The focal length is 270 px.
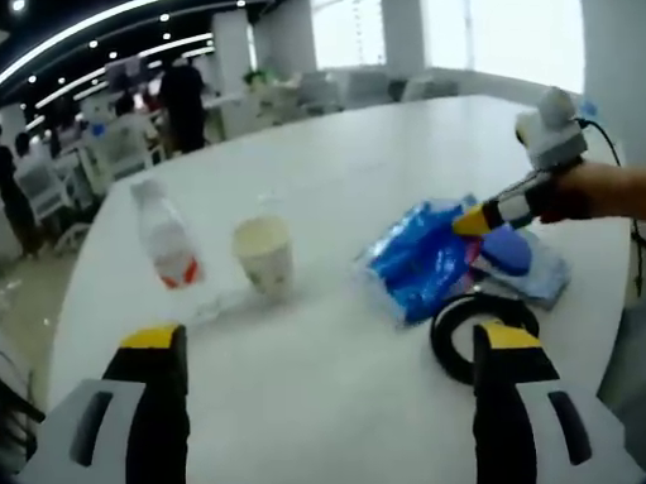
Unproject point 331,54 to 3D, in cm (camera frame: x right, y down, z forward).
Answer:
(12.9, -293.5, 349.7)

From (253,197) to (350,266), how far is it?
280 mm

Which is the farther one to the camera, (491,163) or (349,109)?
(349,109)

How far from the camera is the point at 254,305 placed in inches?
11.85

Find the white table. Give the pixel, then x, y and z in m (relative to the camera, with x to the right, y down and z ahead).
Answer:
[330,423], at (0.005, 0.152, 0.186)

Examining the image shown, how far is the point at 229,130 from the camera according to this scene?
8.952ft

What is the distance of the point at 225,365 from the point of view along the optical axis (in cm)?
23.7

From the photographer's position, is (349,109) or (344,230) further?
(349,109)

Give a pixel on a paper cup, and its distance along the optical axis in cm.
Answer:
(263, 255), 25.4 cm

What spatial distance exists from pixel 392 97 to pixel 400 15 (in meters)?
1.112

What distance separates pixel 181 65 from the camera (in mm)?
1773

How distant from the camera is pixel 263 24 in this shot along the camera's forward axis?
4.826m

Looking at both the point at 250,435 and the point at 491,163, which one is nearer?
the point at 250,435

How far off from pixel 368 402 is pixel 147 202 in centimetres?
25.6

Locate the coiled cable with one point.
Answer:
[469,329]

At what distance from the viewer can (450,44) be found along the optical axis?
1913mm

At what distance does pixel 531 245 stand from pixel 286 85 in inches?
129.38

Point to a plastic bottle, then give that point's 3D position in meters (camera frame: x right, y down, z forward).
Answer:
[163, 236], at (-0.144, -0.001, 0.213)

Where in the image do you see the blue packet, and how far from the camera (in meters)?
[425, 259], 0.275 meters

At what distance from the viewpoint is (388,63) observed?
8.877 feet

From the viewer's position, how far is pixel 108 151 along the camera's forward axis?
1.704 meters

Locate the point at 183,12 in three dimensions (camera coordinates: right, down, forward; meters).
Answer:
(-2.599, -4.059, 3.001)
